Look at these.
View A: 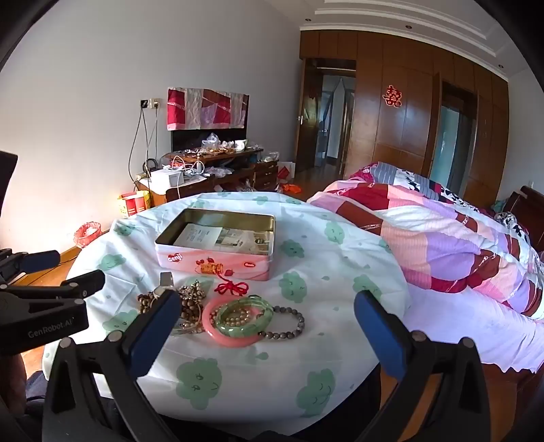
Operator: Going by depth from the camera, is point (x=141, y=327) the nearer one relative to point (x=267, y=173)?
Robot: Yes
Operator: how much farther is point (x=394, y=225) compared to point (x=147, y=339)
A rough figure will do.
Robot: Approximately 56 cm
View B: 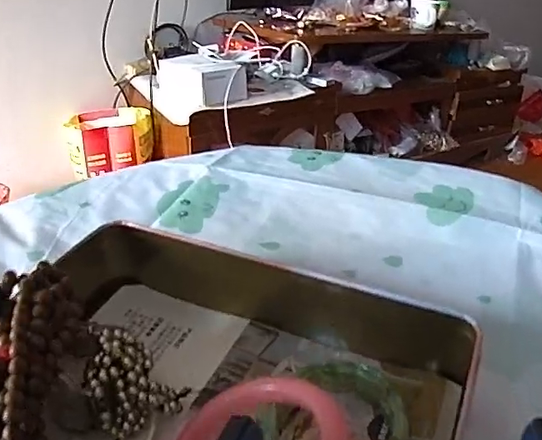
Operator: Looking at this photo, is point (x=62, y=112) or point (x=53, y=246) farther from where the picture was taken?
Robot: Point (x=62, y=112)
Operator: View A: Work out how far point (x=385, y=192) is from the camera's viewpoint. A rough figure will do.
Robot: Approximately 83 cm
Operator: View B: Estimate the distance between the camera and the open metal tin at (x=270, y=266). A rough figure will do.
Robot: Approximately 23 cm
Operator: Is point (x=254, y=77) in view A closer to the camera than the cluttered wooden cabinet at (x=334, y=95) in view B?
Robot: No
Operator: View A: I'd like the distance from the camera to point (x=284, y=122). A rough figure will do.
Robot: Approximately 275 cm
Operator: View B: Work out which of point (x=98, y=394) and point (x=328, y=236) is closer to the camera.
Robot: Point (x=98, y=394)
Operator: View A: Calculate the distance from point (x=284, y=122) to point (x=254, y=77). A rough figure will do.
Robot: Approximately 93 cm
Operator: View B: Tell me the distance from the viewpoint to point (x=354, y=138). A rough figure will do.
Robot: Approximately 156 cm
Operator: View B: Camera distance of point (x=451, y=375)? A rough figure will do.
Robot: Approximately 21 cm
